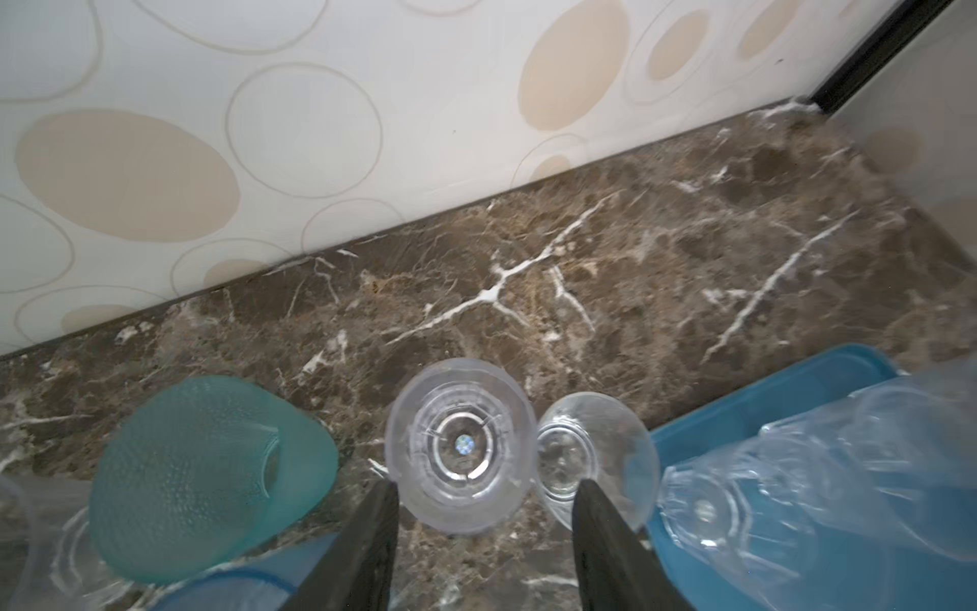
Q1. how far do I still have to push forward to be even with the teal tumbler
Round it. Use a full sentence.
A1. In the gripper's forward direction, the gap from the tips to the teal tumbler measures 0.04 meters.

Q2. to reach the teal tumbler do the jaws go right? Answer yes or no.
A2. No.

